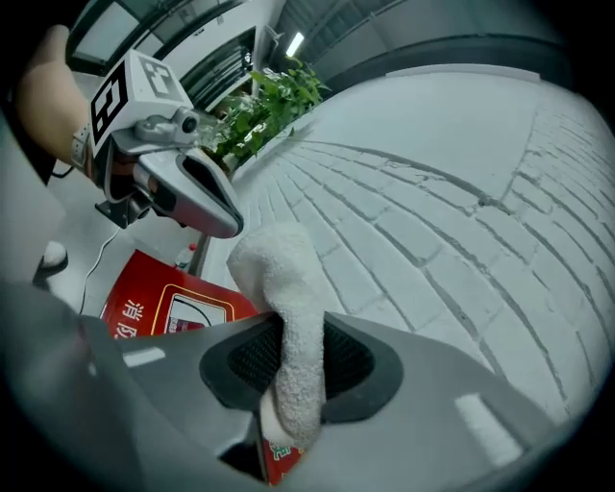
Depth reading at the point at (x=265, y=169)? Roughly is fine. 102 cm
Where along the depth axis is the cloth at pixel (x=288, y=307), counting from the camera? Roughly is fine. 8 cm
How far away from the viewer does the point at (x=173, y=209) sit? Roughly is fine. 9 cm
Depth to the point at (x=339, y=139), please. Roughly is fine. 58 cm
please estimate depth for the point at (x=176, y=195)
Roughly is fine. 8 cm
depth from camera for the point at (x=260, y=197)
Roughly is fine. 71 cm
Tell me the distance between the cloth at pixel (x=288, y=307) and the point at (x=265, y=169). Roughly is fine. 113 cm
